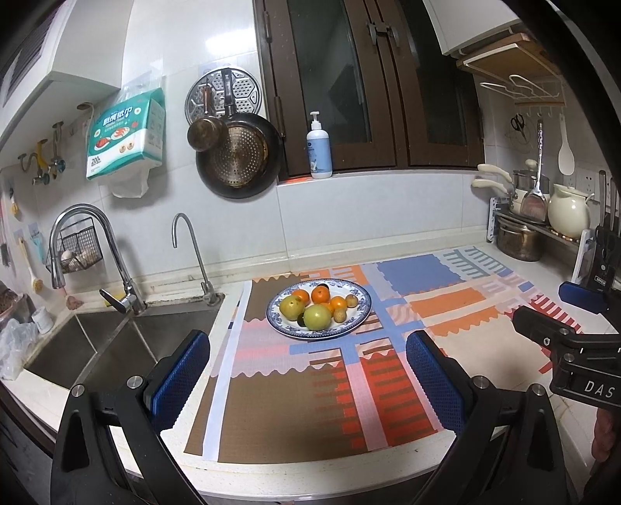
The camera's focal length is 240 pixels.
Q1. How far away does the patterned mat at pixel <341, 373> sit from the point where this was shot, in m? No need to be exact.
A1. It's 0.33 metres away.

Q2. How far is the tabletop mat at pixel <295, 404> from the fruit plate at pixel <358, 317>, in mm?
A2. approx 204 millimetres

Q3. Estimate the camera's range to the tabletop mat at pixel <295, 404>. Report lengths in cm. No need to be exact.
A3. Estimated at 29 centimetres.

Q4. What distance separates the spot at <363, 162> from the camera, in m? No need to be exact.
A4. I'd say 0.65 metres.

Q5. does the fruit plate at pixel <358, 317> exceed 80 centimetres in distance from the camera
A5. no

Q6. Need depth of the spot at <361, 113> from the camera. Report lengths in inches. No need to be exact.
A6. 23 inches.

